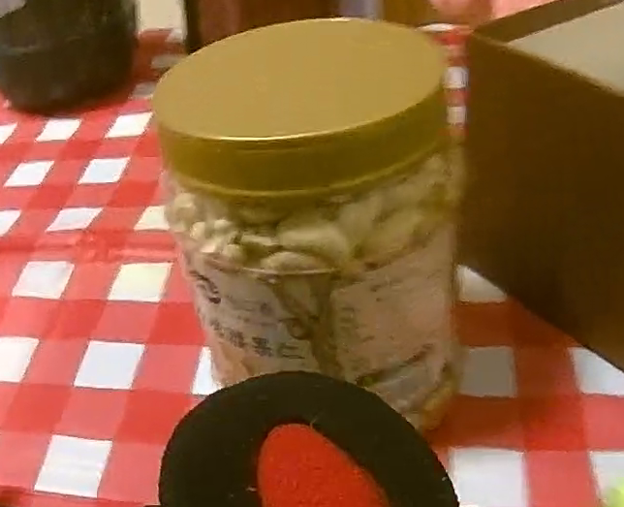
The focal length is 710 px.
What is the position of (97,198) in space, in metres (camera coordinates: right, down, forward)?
(-0.128, -0.035, 0.421)

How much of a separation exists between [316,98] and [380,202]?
3.5cm

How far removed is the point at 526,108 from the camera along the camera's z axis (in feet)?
0.871

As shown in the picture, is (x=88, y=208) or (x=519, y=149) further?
(x=88, y=208)

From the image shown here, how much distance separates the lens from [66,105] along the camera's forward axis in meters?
0.513

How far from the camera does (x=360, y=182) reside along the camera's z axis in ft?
0.644

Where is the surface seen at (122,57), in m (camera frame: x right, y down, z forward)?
(-0.141, -0.150, 0.522)

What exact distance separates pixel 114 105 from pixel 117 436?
1.006 feet

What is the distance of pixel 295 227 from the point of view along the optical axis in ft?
0.669

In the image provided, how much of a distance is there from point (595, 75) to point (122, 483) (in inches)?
11.75

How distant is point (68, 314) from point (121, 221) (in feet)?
0.244

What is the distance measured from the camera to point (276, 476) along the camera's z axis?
0.442 ft

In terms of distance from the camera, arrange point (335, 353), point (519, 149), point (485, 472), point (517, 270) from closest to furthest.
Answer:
point (335, 353) < point (485, 472) < point (519, 149) < point (517, 270)

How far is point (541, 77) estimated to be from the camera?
252 millimetres

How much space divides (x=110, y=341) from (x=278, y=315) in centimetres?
13.5

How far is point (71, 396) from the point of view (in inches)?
11.83

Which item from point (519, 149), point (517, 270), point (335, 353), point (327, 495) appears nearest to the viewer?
point (327, 495)

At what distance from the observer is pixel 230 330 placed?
0.770 ft

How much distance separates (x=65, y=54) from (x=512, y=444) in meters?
0.401

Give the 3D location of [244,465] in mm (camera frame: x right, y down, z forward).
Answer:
(-13, 41, 136)

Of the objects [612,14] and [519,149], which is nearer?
[519,149]

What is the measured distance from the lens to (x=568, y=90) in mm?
245

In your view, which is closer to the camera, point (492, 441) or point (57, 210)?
point (492, 441)
